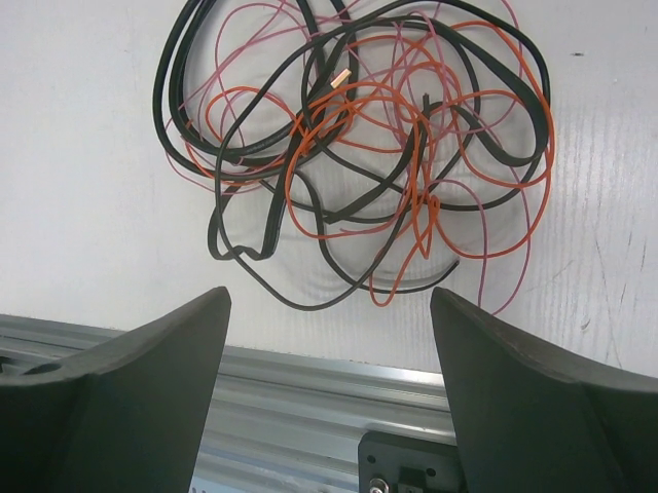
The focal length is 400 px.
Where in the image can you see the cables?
(355, 144)

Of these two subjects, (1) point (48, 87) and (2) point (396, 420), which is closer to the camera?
(2) point (396, 420)

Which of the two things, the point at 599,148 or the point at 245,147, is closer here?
the point at 599,148

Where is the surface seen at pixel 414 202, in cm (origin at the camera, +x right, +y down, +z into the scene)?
(4.9, -2.8, 23.1)

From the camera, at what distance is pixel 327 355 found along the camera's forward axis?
0.285 metres

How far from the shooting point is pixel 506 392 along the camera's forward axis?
0.277ft

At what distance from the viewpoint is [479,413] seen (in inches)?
3.94

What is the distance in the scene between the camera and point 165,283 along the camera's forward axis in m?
0.326

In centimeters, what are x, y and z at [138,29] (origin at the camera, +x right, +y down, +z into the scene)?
(-13.9, -16.1, 28.7)

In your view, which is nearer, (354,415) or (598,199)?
(598,199)

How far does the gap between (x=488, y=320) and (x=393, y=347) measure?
0.543ft

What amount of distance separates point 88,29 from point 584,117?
34.5 centimetres

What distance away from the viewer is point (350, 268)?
0.866ft

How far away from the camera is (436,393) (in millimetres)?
262

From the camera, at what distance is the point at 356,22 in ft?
0.718

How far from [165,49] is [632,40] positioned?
265 millimetres

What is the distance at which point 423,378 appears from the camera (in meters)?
0.262

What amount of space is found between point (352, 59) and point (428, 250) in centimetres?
12.1
